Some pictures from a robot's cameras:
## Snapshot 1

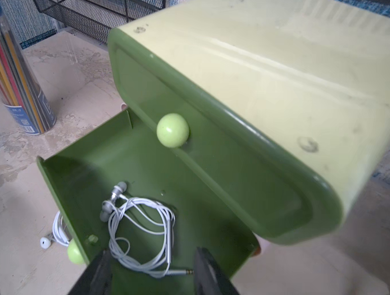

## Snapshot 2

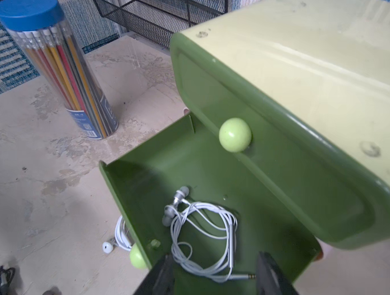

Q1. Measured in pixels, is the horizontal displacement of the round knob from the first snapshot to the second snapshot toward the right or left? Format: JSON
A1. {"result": "right"}

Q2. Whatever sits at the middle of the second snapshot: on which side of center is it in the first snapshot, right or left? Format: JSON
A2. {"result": "left"}

